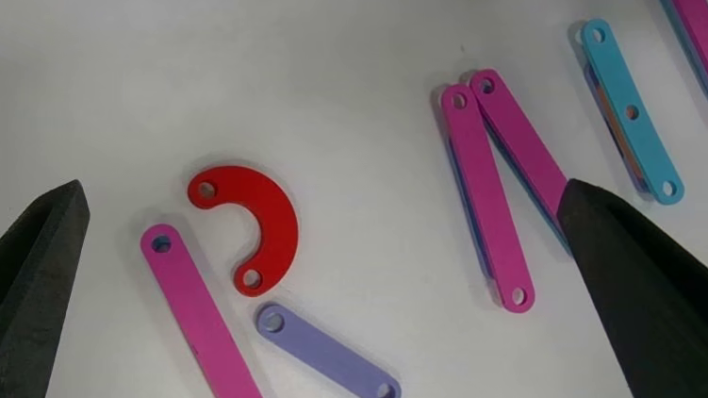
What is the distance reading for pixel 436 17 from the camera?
360mm

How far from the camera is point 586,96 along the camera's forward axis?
0.39 m

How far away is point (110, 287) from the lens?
0.28 metres

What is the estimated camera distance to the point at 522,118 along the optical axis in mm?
357

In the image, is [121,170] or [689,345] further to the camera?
[121,170]

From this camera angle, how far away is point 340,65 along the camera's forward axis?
33.7 centimetres

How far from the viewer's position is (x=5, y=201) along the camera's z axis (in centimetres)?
27.2

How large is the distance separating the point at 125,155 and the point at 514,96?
0.22 meters

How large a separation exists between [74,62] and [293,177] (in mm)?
125

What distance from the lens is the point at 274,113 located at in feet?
1.06

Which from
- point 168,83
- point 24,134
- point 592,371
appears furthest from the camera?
point 592,371

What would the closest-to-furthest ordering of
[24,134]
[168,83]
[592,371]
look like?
[24,134] → [168,83] → [592,371]

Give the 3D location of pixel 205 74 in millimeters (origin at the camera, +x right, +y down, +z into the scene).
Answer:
(-77, -65, 312)

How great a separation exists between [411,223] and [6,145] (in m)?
0.21

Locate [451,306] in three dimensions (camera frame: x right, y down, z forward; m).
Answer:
(0.052, 0.059, 0.343)

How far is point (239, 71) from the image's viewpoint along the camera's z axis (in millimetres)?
318

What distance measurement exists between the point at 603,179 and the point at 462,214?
0.316ft

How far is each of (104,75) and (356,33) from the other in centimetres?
13.8

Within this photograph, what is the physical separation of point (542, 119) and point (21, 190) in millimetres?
290

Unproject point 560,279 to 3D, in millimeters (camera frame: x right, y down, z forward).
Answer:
(118, 47, 368)

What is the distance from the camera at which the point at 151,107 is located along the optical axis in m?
0.30

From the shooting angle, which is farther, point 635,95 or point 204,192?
point 635,95
